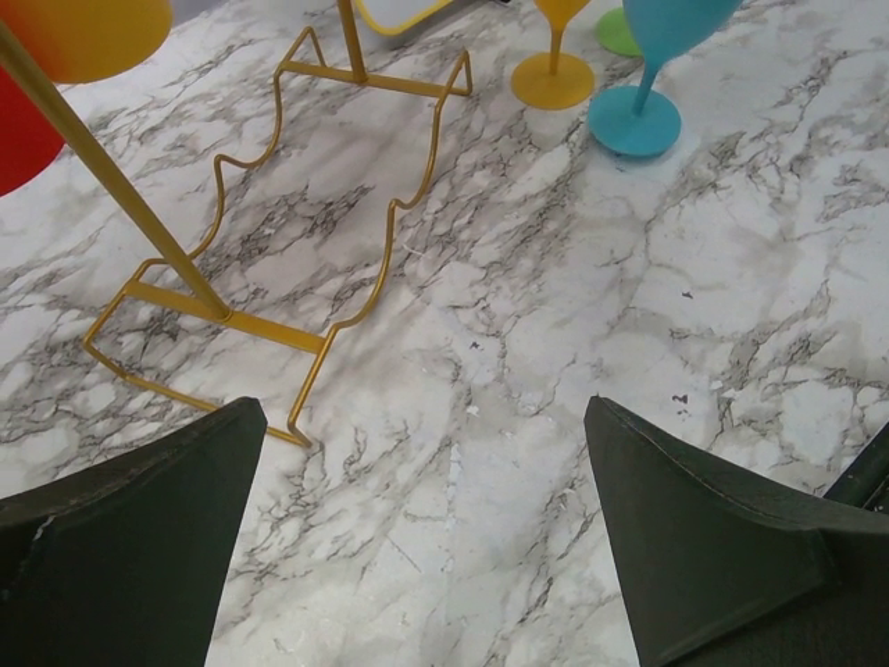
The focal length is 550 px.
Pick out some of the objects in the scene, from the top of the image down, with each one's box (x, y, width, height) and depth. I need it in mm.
- yellow plastic goblet: [511, 0, 84, 110], 487 mm
- blue plastic goblet: [588, 0, 154, 157], 433 mm
- yellow metal rack: [0, 0, 472, 446], 421 mm

